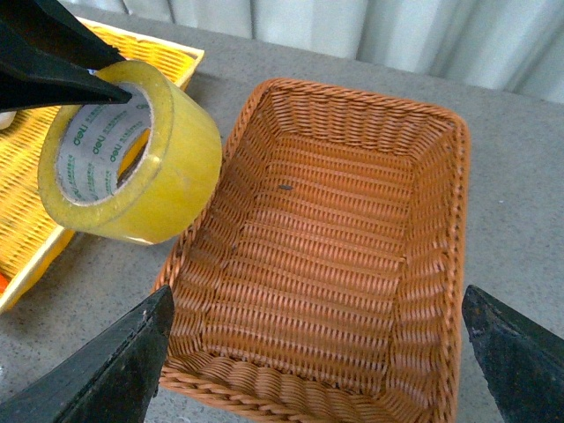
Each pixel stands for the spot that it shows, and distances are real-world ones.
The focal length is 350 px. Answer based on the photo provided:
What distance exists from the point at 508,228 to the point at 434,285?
15.5 centimetres

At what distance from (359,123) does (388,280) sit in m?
0.19

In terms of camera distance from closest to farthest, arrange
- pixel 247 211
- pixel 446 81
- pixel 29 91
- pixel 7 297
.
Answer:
pixel 29 91, pixel 7 297, pixel 247 211, pixel 446 81

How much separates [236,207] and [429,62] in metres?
0.38

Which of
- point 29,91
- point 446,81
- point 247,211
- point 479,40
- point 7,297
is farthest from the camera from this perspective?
point 446,81

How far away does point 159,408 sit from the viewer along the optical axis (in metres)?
0.29

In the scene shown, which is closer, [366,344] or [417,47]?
[366,344]

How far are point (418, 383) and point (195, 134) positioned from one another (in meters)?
0.24

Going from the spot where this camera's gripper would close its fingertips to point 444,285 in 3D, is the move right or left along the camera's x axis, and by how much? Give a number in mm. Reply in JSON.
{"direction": "right", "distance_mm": 125}

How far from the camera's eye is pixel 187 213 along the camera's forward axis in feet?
0.70

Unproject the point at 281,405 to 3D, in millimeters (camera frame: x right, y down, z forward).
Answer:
(-1, 130, 239)

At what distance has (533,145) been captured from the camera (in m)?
0.45

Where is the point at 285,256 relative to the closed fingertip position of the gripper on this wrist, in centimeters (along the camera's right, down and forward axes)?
(-0.5, 1.9, 25.0)

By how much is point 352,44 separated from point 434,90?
0.464 ft

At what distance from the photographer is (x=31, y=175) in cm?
41.6

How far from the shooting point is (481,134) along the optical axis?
46.2 centimetres

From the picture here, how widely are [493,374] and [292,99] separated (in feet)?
1.23

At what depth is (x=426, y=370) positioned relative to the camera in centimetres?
26.6

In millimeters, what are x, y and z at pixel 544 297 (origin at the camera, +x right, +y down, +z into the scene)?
(259, 81, 343)

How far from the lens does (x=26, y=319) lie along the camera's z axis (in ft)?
1.09

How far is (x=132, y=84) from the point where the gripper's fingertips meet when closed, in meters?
0.18

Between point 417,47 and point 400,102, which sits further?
point 417,47

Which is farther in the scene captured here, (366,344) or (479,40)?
(479,40)

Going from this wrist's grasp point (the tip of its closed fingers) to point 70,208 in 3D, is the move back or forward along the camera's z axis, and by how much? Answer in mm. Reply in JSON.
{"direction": "forward", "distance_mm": 100}

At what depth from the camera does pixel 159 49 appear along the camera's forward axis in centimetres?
46.0

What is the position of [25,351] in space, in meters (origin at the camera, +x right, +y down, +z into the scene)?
(-0.235, 0.124, 0.318)

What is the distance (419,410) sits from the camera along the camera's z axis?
25.3 cm
